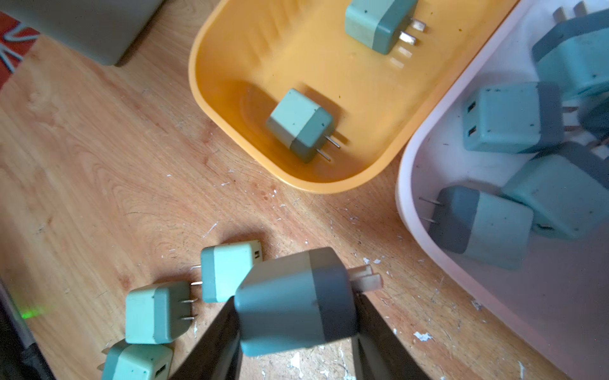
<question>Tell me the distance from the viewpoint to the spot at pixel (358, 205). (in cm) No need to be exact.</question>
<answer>18 centimetres</answer>
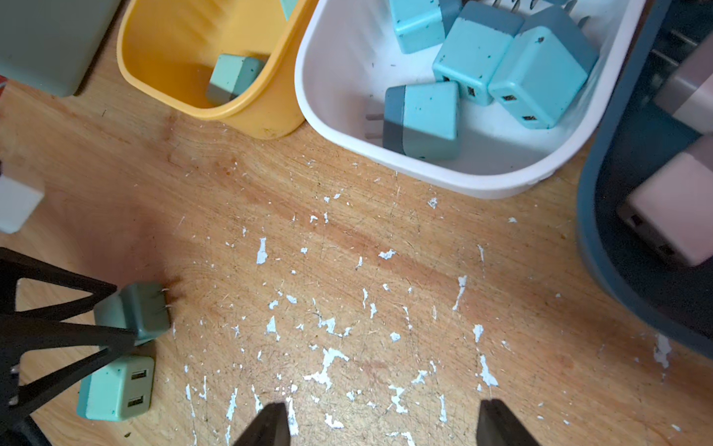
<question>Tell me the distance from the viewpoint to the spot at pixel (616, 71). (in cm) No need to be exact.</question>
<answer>13 centimetres</answer>
